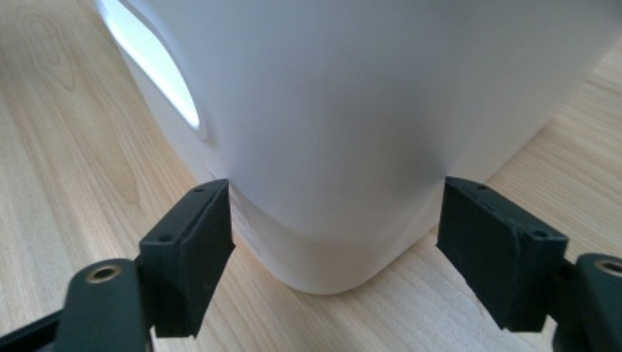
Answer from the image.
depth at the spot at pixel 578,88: 252 mm
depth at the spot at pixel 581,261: 60 mm
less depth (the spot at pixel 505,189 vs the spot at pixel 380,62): the spot at pixel 380,62
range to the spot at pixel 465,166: 123 mm
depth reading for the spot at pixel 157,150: 209 mm
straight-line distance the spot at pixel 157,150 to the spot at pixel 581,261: 215 mm
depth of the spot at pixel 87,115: 231 mm
